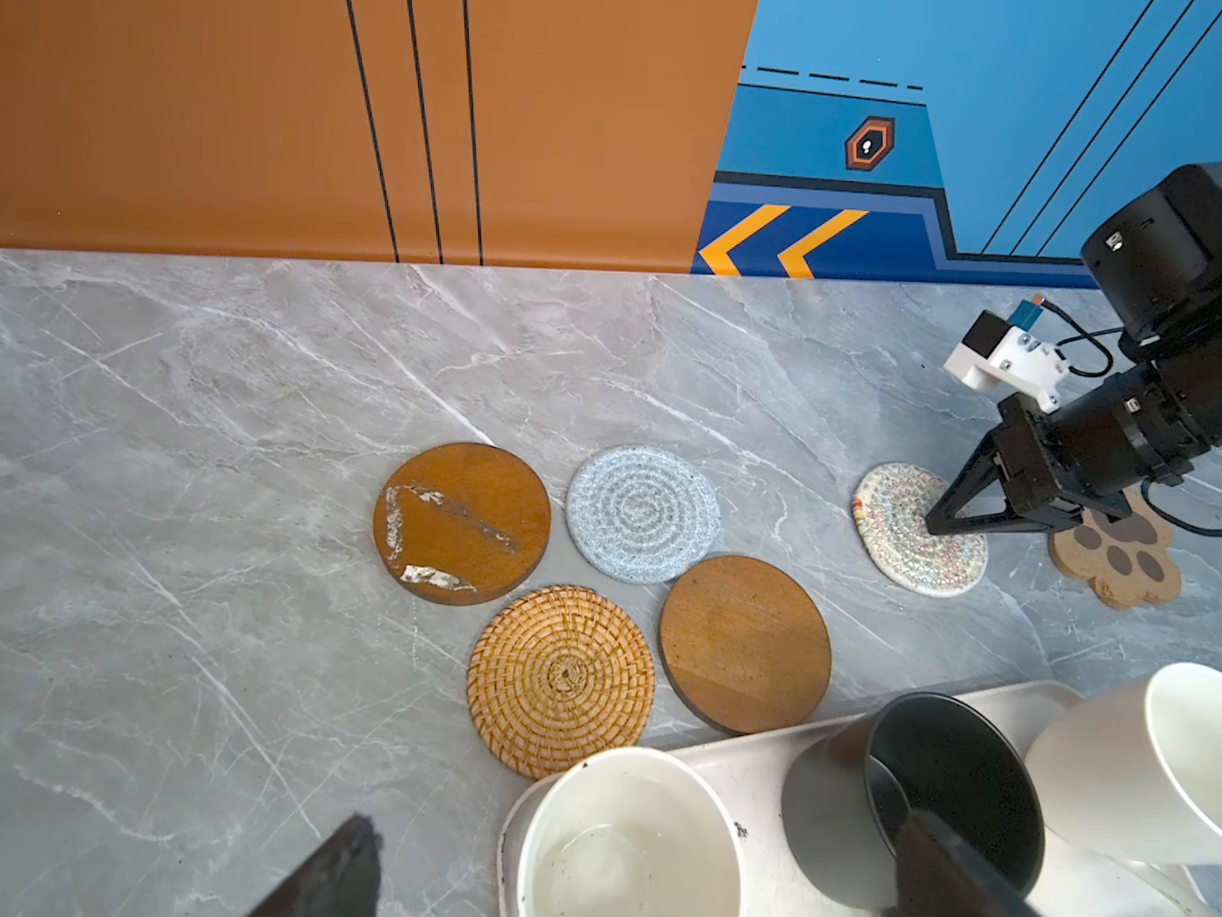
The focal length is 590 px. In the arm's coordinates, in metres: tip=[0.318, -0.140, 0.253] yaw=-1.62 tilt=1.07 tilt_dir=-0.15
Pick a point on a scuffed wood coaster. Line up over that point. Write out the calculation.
Scuffed wood coaster: at (463, 523)
Where the gripper would land: (548, 914)
Error right in the image ~ -0.070 m
Error up in the image ~ 0.196 m
Image right, in the arm's axes = (cos(yaw), sin(yaw)) = (cos(-1.62), sin(-1.62)) = (-0.049, -0.999)
Image up, in the arm's axes = (-sin(yaw), cos(yaw)) = (0.999, -0.049)
Move = error right * image right + error up * image up = -0.070 * (-0.049, -0.999) + 0.196 * (0.999, -0.049) = (0.199, 0.060) m
New position = tip + move = (0.318, -0.140) + (0.199, 0.060) = (0.517, -0.080) m
Length of the move = sqrt(0.199**2 + 0.060**2) = 0.208 m
Lined up to begin with (within 0.02 m)? 0.208 >= 0.02, so no
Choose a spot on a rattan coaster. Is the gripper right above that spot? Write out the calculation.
Rattan coaster: at (559, 679)
Where the gripper would land: (548, 914)
Error right in the image ~ -0.002 m
Error up in the image ~ 0.108 m
Image right, in the arm's axes = (cos(yaw), sin(yaw)) = (cos(-1.62), sin(-1.62)) = (-0.049, -0.999)
Image up, in the arm's axes = (-sin(yaw), cos(yaw)) = (0.999, -0.049)
Move = error right * image right + error up * image up = -0.002 * (-0.049, -0.999) + 0.108 * (0.999, -0.049) = (0.108, -0.003) m
New position = tip + move = (0.318, -0.140) + (0.108, -0.003) = (0.426, -0.143) m
Length of the move = sqrt(0.108**2 + (-0.003)**2) = 0.108 m
Lined up (within 0.02 m)? 0.108 >= 0.02, so no
